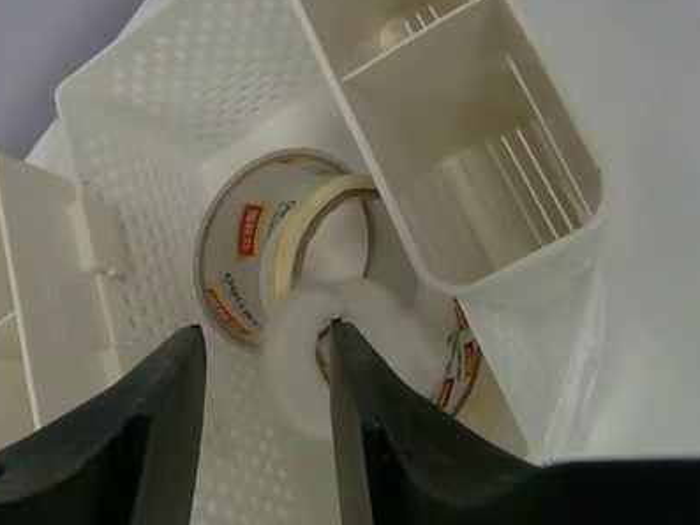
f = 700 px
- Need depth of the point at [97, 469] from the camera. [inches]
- 2.8 in
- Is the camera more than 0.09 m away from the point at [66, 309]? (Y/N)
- Y
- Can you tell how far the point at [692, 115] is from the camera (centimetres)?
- 26.7 cm
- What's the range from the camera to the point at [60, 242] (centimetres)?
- 23.4 cm
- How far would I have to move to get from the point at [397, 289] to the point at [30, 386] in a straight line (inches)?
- 5.7 in
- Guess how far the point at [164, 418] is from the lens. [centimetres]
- 9.3 cm
